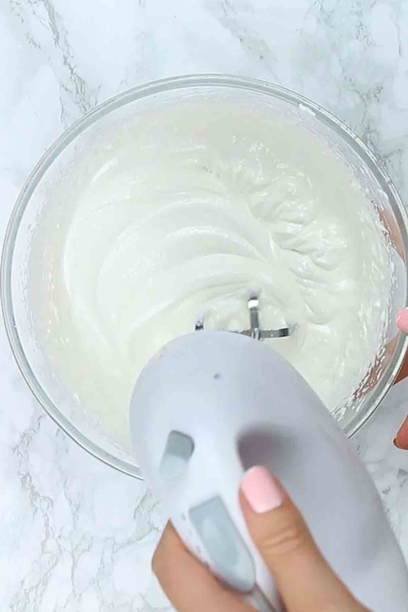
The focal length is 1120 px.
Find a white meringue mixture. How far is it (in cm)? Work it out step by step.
Position in the image: (206, 253)
Edges: (30, 267), (383, 238)
Size in pixels = √((383 − 30)² + (267 − 238)²) = 354 px
Real size ≈ 19.5 cm
Depth = focal length × real size ÷ size in pixels = 1120 × 19.5 ÷ 354 = 61.7 cm
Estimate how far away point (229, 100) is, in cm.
61.3
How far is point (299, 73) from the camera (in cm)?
62.8
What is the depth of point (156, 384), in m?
0.465
